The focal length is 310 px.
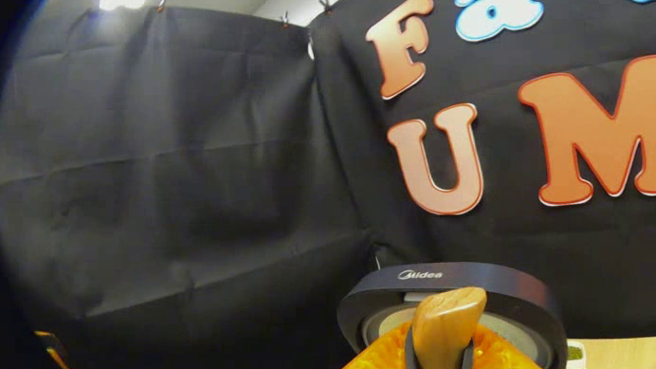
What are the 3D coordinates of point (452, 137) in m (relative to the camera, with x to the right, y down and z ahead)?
(0.309, -0.138, 0.707)

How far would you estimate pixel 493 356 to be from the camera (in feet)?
0.29

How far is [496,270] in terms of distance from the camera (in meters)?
0.21

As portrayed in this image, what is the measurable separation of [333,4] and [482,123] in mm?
924

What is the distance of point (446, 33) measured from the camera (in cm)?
67.7

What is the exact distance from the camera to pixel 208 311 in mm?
676

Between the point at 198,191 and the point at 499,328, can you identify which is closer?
the point at 499,328

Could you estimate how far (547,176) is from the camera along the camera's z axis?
1.698 feet

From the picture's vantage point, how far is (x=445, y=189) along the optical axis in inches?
30.06

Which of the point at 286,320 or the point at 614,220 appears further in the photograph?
the point at 286,320

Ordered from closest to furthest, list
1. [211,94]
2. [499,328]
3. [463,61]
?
[499,328]
[463,61]
[211,94]

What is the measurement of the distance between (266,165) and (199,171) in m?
0.22

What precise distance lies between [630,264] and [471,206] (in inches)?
16.98

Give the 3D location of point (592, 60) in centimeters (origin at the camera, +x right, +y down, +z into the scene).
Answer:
(49.9, -30.1, 38.5)

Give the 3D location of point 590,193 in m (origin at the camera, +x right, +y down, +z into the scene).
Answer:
(0.516, 0.024, 0.438)

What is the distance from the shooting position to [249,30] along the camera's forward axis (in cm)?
101.3

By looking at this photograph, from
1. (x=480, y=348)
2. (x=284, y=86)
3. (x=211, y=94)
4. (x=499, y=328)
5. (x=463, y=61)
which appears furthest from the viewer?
(x=284, y=86)

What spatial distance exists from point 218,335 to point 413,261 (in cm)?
68.7

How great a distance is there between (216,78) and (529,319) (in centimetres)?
102.5

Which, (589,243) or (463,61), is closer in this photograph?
(589,243)

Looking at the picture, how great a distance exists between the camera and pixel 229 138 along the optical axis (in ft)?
2.88

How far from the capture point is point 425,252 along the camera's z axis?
932mm

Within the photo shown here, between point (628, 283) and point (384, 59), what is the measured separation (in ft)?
3.22
